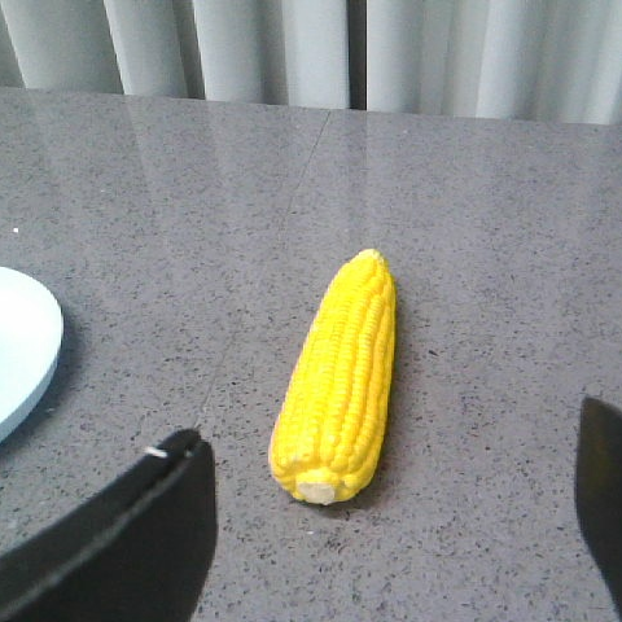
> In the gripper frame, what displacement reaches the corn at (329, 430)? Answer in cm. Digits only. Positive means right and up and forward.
-3.0, -8.4, 14.6
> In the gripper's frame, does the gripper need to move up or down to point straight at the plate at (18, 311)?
down
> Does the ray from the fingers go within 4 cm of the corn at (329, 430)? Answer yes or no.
No
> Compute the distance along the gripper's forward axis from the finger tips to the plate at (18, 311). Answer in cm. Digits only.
26.2
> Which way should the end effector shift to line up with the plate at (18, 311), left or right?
left
